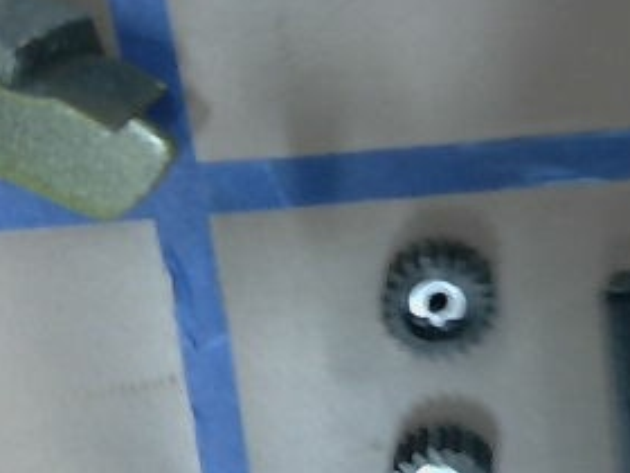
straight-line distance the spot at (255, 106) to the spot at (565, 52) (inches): 2.2
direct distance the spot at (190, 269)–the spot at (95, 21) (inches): 1.9
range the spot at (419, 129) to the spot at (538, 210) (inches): 1.1
